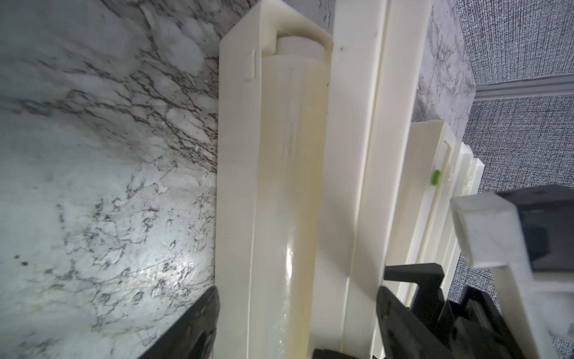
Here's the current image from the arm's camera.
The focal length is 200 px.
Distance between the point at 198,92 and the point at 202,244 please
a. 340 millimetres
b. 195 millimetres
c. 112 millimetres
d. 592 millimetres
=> c.
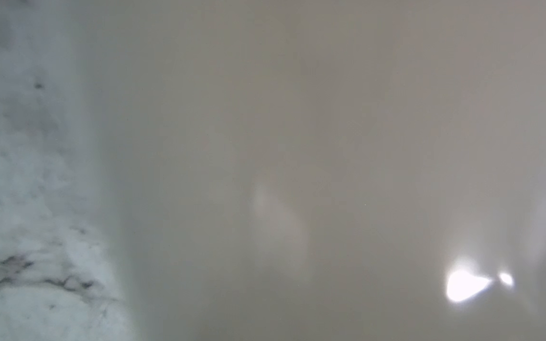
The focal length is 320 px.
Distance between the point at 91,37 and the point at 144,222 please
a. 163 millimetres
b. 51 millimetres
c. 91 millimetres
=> b.
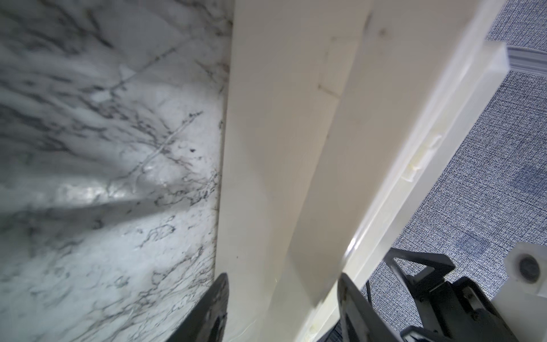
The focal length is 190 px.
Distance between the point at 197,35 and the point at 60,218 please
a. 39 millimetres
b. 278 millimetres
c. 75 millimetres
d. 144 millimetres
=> c.
